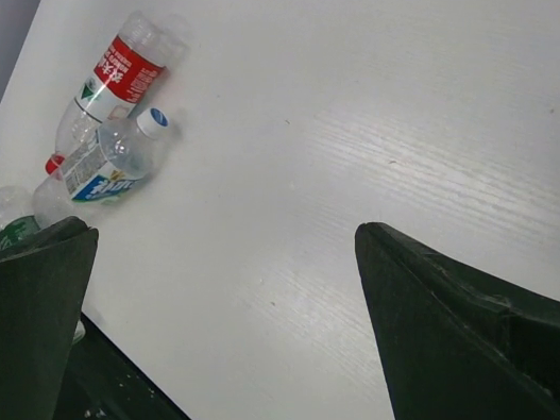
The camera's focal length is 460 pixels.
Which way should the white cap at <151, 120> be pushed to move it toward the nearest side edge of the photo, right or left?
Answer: Left
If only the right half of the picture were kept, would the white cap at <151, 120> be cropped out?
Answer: Yes
